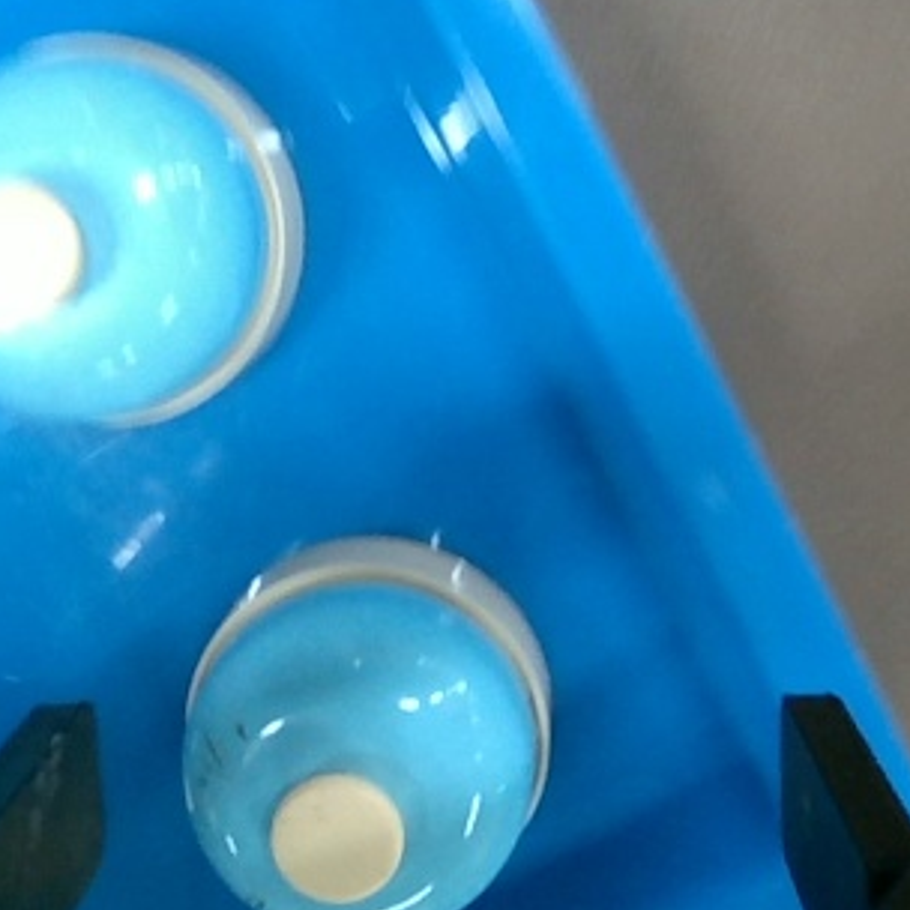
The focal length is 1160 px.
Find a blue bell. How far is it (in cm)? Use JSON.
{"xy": [366, 752], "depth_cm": 17.5}
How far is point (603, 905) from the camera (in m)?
0.22
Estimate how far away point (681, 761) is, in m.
0.21
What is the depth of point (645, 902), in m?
0.22
